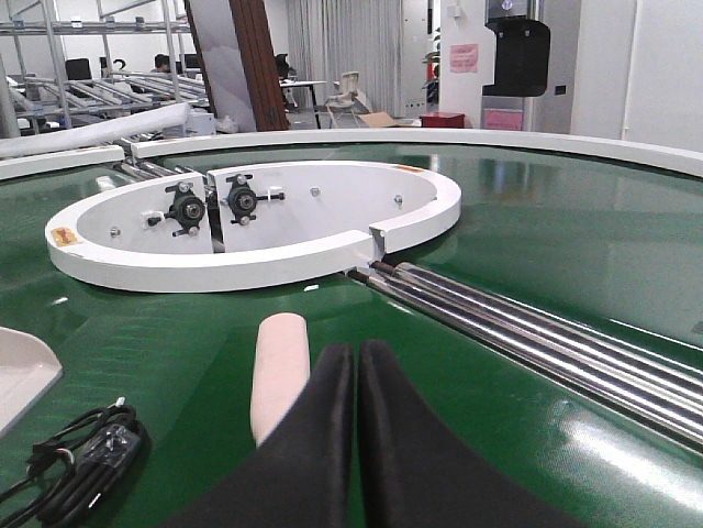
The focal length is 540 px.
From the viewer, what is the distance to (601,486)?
327mm

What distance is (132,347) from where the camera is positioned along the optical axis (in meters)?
0.516

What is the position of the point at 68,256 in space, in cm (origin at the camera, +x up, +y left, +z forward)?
(-1.4, 34.3, 66.4)

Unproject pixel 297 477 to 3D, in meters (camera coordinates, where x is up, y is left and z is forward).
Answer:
(-0.029, 0.007, 0.069)

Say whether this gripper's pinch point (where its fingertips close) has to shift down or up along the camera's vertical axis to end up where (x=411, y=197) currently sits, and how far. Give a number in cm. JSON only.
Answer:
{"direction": "up", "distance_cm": 12.0}

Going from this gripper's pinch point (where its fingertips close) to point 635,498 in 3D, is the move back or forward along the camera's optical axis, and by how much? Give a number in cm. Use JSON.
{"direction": "forward", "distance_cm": 19.6}

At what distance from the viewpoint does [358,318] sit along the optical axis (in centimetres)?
55.2

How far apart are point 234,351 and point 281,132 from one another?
1.313m

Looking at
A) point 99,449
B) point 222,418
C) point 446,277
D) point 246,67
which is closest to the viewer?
point 99,449

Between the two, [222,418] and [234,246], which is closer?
[222,418]

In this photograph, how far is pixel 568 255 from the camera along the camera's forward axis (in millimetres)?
695

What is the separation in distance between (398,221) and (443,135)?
0.952 m

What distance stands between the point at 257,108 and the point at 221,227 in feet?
3.511

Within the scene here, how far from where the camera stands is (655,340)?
48.5 cm

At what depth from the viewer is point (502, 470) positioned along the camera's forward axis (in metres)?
0.344

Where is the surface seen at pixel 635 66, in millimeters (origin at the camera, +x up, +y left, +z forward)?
(1060, -1683, 3250)

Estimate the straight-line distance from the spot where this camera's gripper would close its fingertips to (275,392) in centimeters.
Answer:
23.2

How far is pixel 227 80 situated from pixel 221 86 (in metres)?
0.090

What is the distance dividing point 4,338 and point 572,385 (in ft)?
1.552

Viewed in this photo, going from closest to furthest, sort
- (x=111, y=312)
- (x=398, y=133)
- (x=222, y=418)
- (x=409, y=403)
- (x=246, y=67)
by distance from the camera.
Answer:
(x=409, y=403), (x=222, y=418), (x=111, y=312), (x=398, y=133), (x=246, y=67)

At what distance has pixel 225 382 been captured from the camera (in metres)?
0.454

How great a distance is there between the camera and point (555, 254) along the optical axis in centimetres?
70.1

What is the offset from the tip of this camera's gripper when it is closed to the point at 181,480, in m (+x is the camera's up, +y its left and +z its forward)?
(-0.122, 0.109, 0.232)

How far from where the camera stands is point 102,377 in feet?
1.541

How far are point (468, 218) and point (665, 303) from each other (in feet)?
1.180

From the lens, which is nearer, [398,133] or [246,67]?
[398,133]

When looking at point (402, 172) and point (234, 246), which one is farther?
point (234, 246)
